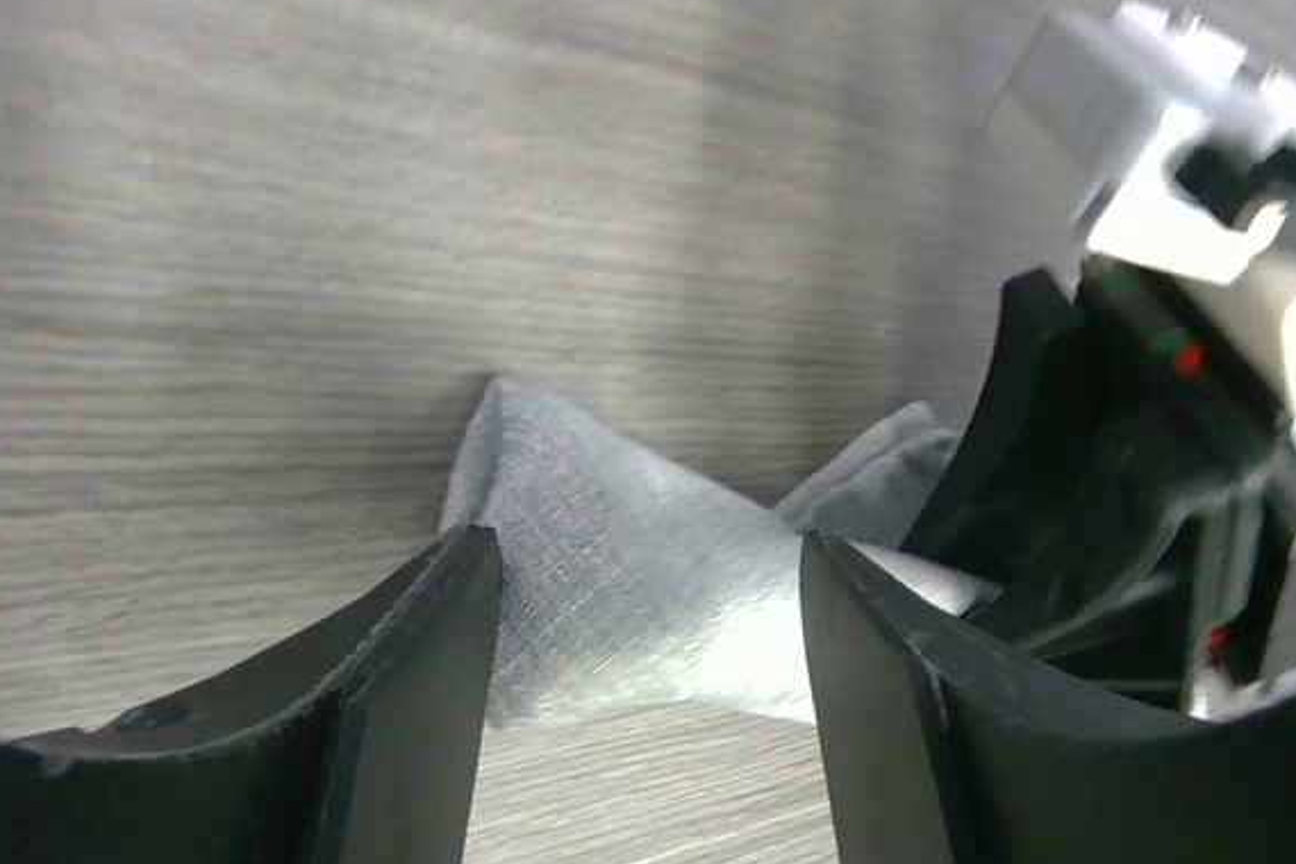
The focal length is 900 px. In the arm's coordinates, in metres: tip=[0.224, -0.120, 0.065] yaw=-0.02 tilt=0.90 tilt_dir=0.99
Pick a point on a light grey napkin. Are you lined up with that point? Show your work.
Light grey napkin: pixel (649, 578)
Going straight down, the gripper lands at: (549, 509)
Error right in the picture ≈ 0.016 m
Error up in the picture ≈ -0.015 m
Picture right, in the arm's axes = (cos(yaw), sin(yaw)) = (cos(-0.02), sin(-0.02)) = (1.000, -0.020)
Picture up, in the arm's axes = (-sin(yaw), cos(yaw)) = (0.020, 1.000)
Move = error right · picture right + error up · picture up = 0.016 · (1.000, -0.020) + (-0.015) · (0.020, 1.000) = (0.016, -0.015) m
Target = tip + move = (0.224, -0.120) + (0.016, -0.015) = (0.240, -0.135) m
Distance to move = √(0.016² + (-0.015)²) = 0.022 m
Lined up (within 0.02 m)? 0.022 ≥ 0.02, so no
